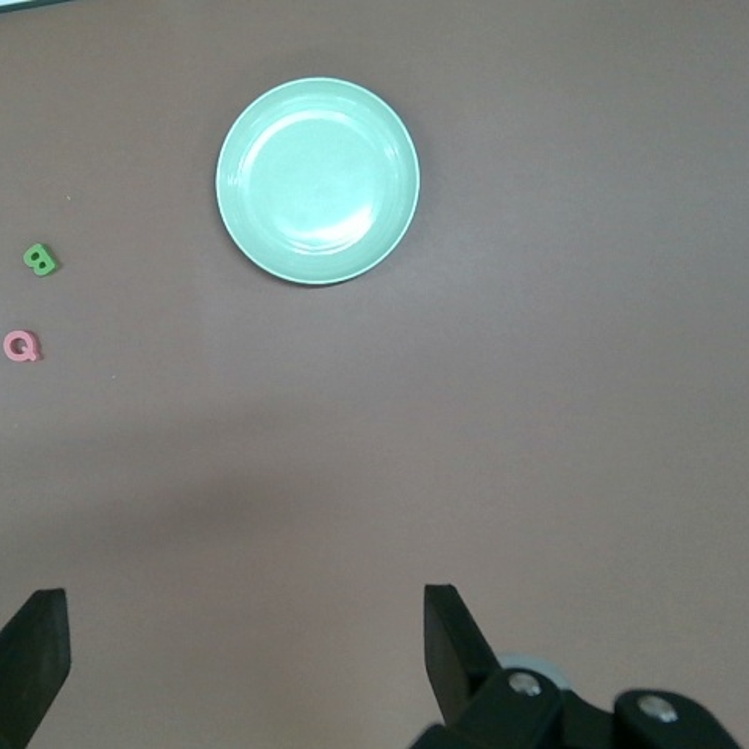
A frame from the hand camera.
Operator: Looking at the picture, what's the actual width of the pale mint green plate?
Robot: 8 in
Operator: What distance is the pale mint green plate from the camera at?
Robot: 24 in
